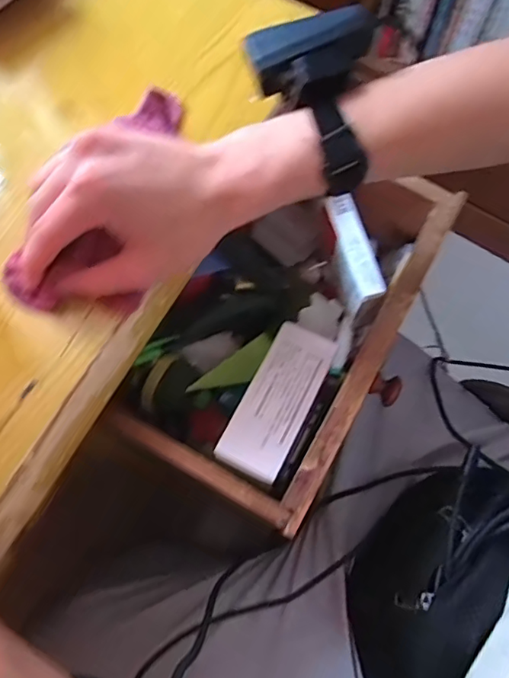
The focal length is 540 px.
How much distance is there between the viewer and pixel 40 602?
1.911 ft

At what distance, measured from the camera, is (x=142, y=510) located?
0.68m

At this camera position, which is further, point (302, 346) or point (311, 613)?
point (311, 613)

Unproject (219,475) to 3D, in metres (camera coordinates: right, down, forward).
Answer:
(-0.023, 0.092, 0.365)

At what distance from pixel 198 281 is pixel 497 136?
0.26 m

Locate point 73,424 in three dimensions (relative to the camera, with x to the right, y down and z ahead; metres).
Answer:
(-0.109, 0.052, 0.327)

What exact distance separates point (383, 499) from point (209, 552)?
0.923 feet

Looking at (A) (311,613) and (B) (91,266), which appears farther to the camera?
(A) (311,613)

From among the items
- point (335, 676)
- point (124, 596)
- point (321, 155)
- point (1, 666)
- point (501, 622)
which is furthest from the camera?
point (124, 596)

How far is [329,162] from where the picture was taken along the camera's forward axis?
0.31 m

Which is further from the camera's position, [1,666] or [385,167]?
[385,167]

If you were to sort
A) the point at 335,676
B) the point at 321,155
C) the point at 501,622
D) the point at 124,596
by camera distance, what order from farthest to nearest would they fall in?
the point at 124,596
the point at 335,676
the point at 501,622
the point at 321,155

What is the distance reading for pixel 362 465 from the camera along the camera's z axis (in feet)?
1.72

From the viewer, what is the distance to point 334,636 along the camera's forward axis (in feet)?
1.56

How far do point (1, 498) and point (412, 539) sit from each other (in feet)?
1.12

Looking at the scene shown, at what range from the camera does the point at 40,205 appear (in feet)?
0.99

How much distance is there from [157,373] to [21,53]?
27.2cm

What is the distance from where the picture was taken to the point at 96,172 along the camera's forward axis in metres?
0.28

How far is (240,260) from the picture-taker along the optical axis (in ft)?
1.61

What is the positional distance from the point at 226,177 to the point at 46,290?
0.13 metres

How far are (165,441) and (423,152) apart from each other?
24.9 centimetres

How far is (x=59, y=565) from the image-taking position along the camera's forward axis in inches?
24.09

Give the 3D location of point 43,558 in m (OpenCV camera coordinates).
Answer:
(-0.236, 0.246, 0.606)
